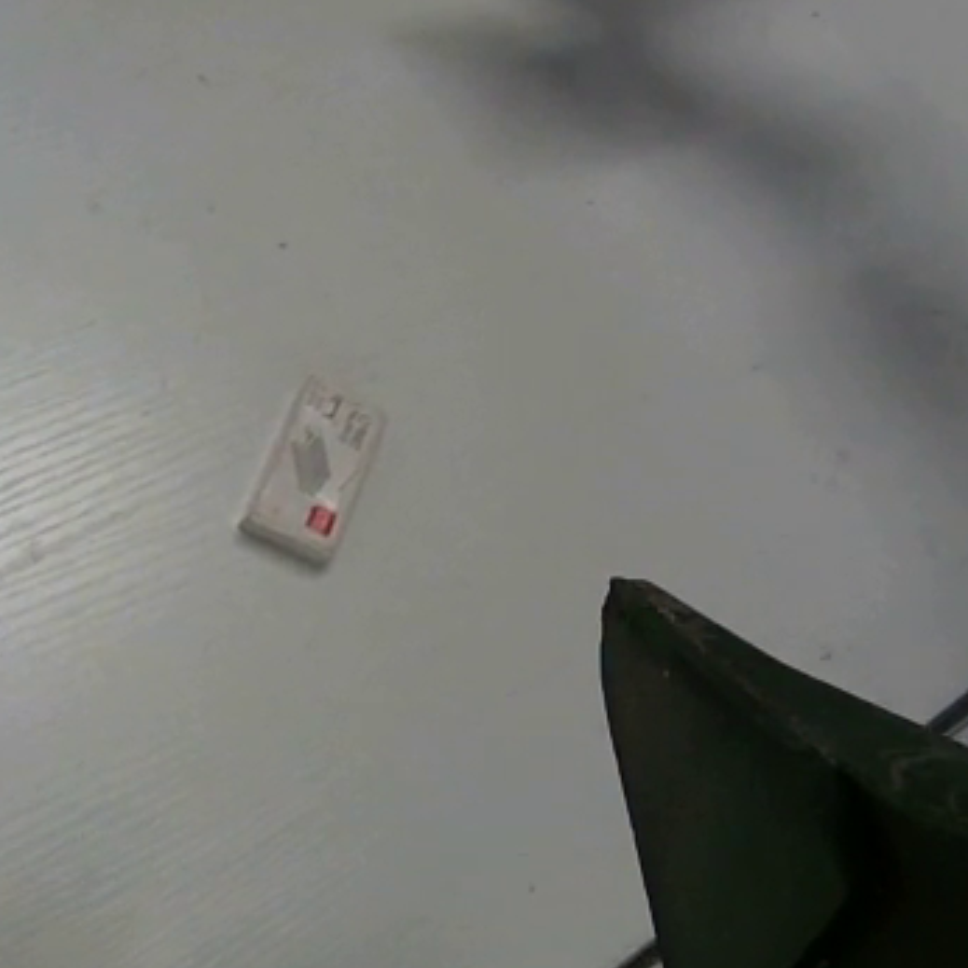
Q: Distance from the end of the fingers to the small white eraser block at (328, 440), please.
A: 21.3cm
